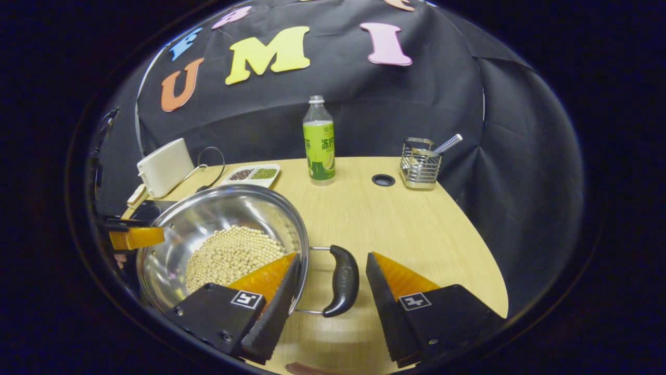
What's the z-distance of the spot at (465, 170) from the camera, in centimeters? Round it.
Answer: About 63 centimeters from the camera.
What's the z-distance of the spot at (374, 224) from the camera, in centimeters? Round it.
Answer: About 26 centimeters from the camera.
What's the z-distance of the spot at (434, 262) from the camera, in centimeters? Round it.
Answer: About 19 centimeters from the camera.
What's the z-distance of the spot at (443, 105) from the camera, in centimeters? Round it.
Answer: About 48 centimeters from the camera.
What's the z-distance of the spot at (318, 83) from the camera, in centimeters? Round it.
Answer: About 47 centimeters from the camera.
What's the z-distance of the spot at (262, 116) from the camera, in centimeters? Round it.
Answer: About 53 centimeters from the camera.
